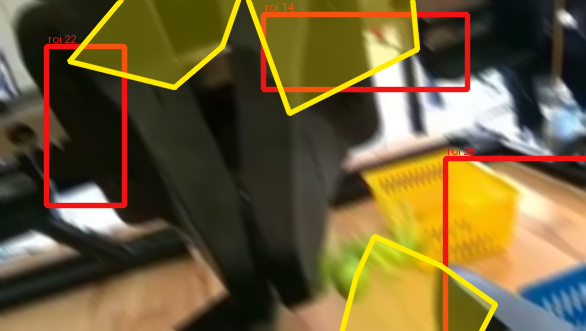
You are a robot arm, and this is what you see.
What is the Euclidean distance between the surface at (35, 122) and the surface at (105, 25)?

3.9 cm

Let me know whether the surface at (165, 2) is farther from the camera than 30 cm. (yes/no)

no

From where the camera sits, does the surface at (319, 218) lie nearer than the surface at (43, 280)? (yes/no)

yes

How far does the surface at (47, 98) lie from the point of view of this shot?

11.9 cm

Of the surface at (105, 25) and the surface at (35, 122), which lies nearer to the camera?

the surface at (105, 25)

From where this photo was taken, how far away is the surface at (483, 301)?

8.4 cm

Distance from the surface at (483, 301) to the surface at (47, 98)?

9.7 cm

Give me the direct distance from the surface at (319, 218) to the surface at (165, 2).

6.8 cm

